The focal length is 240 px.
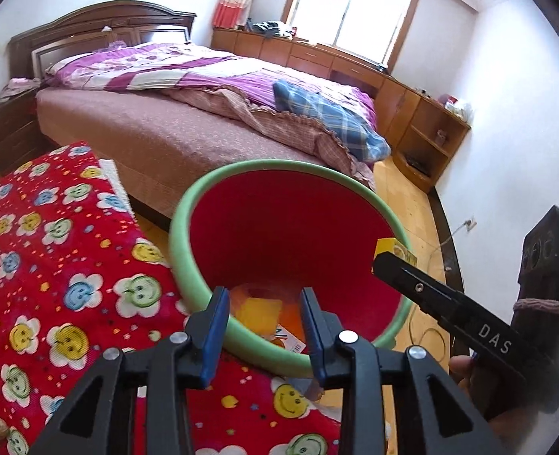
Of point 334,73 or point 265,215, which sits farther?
point 334,73

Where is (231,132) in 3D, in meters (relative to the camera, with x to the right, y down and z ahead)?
(-0.127, -0.257, 0.589)

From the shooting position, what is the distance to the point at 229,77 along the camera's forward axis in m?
0.939

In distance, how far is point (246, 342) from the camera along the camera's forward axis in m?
0.131

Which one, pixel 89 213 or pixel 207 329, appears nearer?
pixel 207 329

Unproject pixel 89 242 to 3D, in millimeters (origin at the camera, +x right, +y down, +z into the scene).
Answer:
(-169, 12, 158)

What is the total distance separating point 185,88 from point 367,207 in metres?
0.756

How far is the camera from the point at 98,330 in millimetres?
116

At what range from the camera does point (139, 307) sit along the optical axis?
0.137 m

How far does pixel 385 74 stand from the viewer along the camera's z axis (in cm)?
219.0

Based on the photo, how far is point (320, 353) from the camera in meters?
0.074

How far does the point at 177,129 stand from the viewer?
569mm

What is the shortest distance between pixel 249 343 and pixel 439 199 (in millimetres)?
2112

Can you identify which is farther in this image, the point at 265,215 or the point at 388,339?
the point at 265,215

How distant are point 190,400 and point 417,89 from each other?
10.838 ft

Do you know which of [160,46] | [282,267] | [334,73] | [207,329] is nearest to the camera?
[207,329]

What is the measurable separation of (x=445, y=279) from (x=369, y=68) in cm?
228.8

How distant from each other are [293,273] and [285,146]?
34.1 cm

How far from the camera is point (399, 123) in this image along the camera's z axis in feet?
6.834

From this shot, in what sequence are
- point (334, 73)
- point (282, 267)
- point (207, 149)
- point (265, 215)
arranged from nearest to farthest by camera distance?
point (265, 215)
point (282, 267)
point (207, 149)
point (334, 73)

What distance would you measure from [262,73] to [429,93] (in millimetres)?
2313

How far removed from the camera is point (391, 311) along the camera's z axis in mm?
202

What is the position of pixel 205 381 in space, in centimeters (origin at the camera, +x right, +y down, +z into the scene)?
(-2.4, 5.0, 6.2)
